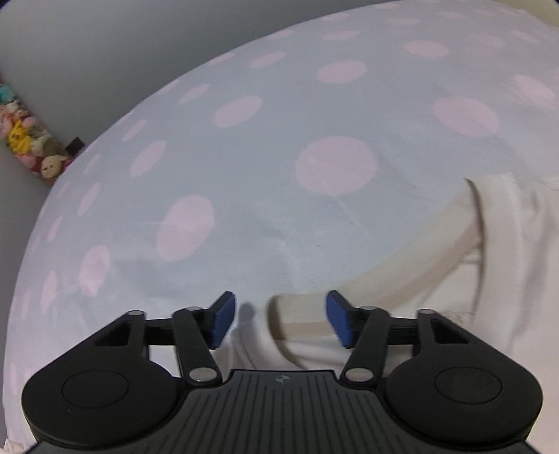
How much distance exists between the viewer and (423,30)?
1.182 ft

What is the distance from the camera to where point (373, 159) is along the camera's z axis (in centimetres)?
21.5

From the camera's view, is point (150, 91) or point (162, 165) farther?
point (150, 91)

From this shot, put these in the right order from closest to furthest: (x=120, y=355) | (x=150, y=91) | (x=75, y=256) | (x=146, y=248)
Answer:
(x=120, y=355)
(x=146, y=248)
(x=75, y=256)
(x=150, y=91)

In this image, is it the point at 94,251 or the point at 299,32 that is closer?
the point at 94,251

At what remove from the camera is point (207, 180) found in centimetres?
27.3

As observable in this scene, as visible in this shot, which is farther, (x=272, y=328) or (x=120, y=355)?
(x=272, y=328)

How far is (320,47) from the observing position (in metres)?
0.396

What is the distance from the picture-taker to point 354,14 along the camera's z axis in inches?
19.27

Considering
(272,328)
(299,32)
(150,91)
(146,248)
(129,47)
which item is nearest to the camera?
(272,328)

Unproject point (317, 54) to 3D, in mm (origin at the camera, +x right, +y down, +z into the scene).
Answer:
(62, -291, 378)

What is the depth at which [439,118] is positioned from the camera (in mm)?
221

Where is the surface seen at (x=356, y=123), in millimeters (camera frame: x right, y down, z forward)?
(77, -106, 248)

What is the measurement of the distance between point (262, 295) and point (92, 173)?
0.519m

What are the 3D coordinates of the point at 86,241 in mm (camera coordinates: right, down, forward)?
(-290, 19, 321)

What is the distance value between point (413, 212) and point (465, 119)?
0.147m

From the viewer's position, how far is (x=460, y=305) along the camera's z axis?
0.122 m

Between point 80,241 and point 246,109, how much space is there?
32.3cm

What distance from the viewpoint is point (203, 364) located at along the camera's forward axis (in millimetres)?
65

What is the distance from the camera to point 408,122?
22.9 cm

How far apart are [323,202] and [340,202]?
0.013 metres

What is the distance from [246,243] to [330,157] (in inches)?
4.20

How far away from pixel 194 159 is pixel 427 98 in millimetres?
287
